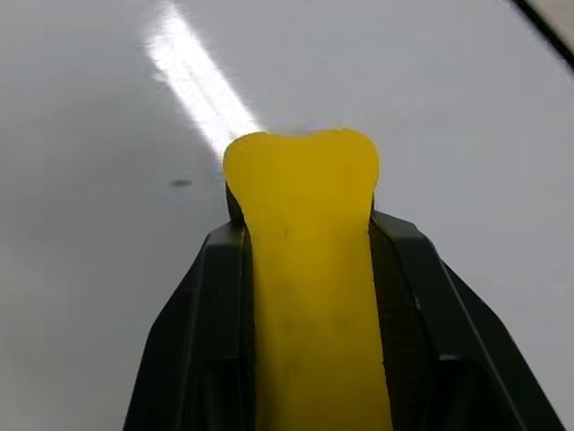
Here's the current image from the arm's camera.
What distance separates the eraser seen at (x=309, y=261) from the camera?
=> ~0.090 metres
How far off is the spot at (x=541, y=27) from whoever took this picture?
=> ~0.143 metres
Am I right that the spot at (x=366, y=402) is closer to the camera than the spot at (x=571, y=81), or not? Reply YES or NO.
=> YES
